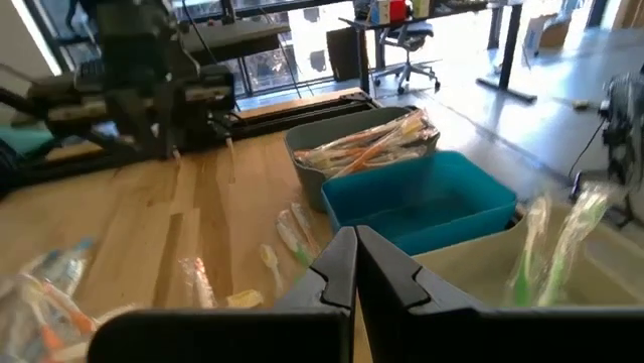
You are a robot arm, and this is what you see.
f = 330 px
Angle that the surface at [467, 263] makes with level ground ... 84°
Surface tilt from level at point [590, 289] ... 81°
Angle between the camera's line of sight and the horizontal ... 34°
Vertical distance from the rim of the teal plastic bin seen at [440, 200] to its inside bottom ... 6.8 centimetres
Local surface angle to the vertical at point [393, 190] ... 9°
